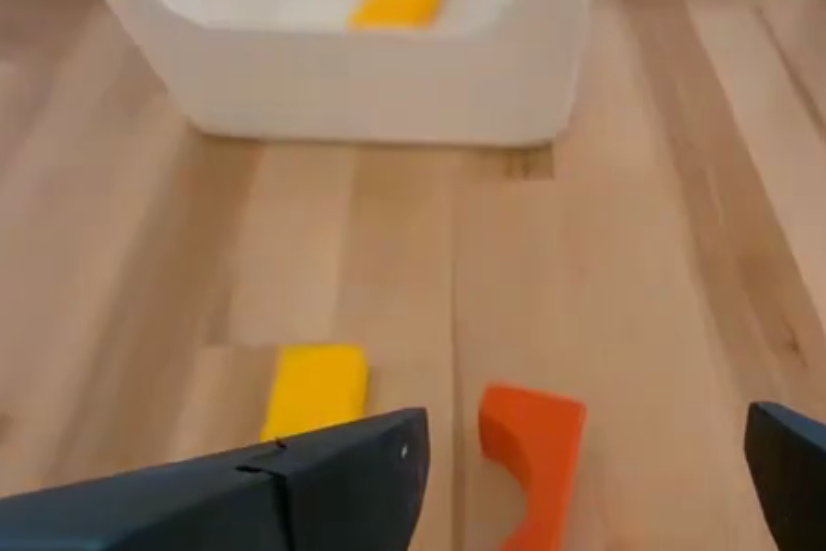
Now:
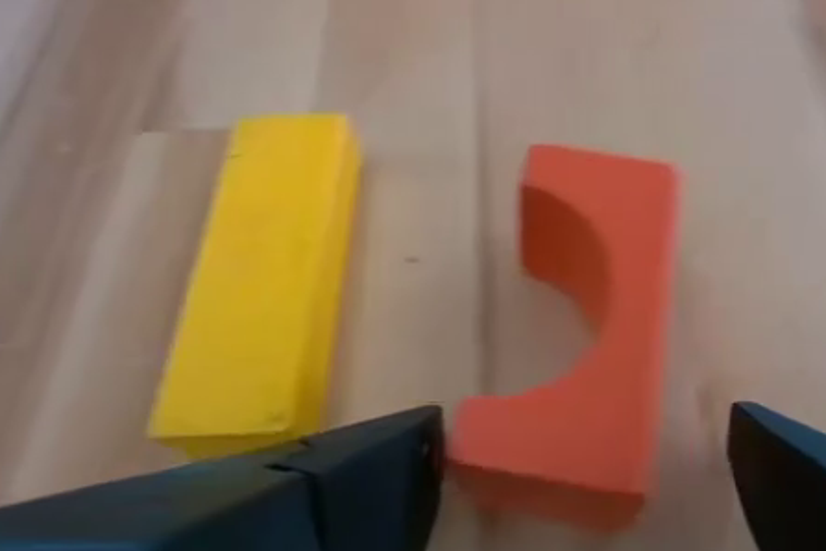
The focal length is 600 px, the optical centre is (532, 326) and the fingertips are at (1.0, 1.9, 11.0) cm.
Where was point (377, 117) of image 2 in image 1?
[380, 341]
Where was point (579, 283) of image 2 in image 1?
[519, 468]
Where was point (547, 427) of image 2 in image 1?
out of view
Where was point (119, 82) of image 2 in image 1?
[189, 304]
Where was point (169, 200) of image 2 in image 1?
[228, 403]
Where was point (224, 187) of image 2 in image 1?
[274, 402]
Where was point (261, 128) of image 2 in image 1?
[299, 355]
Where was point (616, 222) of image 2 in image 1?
[541, 443]
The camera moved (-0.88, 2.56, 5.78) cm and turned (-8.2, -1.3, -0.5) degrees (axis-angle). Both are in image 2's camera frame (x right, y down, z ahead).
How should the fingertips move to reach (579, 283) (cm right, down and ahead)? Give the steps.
In image 1: (519, 468)
Lens distortion: small
Without the rotation = (519, 468) rotated by (8.2, 1.3, 0.5) degrees = (532, 380)
Shift in y = 380 − 283 = 97 px
Pixels from centre = 380 − 326 = 54 px
Depth = (focal length × move down − pixels from centre × move ahead) ÷ shift = (600 × 2.56 − 54 × 5.78) ÷ 97 = (1536 − 312.12) ÷ 97 = 1223.88 ÷ 97 = 12.6 cm
Right of the camera = (x − centre x) × depth ÷ focal length = (579 − 532) × 12.6 ÷ 600 = 1.0 cm
Down from the camera = (y − centre y) × depth ÷ focal length = (283 − 326) × 12.6 ÷ 600 = -0.9 cm
Offset = (right, down, depth) − fingertips = (1.0, -0.9, 12.6) − (1.0, 1.9, 11.0) = (0.0, -2.8, 1.6) cm
Between the fingers? no
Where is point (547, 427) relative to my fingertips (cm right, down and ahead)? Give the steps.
In image 1: out of view, so can't triangulate
Estimated depth ≈ 8.6 cm
Right of the camera = (x − centre x) × depth ÷ focal length = (547 − 532) × 8.6 ÷ 600 = 0.2 cm
Down from the camera = (y − centre y) × depth ÷ focal length = (427 − 326) × 8.6 ÷ 600 = 1.4 cm
Offset = (right, down, depth) − fingertips = (0.2, 1.4, 8.6) − (1.0, 1.9, 11.0) = (-0.8, -0.5, -2.4) cm
Between the fingers? maybe
